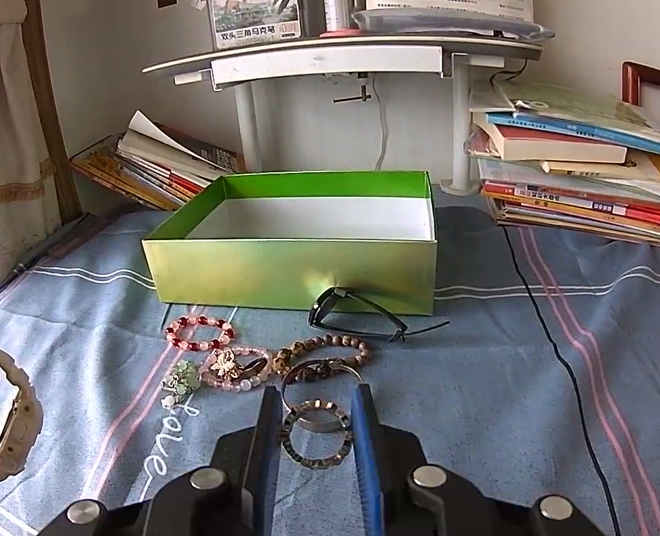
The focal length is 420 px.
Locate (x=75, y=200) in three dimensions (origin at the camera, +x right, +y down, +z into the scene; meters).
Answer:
(-0.441, -0.124, 0.625)

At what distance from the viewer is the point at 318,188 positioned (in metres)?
0.538

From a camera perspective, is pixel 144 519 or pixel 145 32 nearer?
pixel 144 519

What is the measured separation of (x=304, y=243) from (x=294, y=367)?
0.104 m

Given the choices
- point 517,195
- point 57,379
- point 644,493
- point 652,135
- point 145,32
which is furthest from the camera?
point 145,32

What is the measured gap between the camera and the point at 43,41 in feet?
1.608

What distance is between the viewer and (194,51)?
66.7 cm

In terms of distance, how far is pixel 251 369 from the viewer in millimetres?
314

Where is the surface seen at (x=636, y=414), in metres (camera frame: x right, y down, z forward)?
(0.229, 0.104, 0.234)

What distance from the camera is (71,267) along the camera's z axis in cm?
51.0

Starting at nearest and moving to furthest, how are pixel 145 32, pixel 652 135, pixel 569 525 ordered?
pixel 569 525 → pixel 652 135 → pixel 145 32

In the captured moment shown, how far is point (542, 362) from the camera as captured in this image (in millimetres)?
296

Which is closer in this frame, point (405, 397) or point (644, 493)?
point (644, 493)

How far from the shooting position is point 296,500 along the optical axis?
0.216 meters

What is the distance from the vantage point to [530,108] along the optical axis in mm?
418

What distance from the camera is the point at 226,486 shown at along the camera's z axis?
0.072 meters

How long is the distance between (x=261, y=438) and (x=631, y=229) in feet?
1.832

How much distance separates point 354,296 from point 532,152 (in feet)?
0.920

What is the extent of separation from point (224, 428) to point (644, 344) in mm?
361

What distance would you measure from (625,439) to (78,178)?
815 millimetres

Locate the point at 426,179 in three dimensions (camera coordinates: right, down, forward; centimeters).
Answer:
(11.7, -10.9, 49.4)

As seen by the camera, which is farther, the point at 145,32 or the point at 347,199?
the point at 145,32

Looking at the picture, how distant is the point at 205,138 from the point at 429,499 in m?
0.781
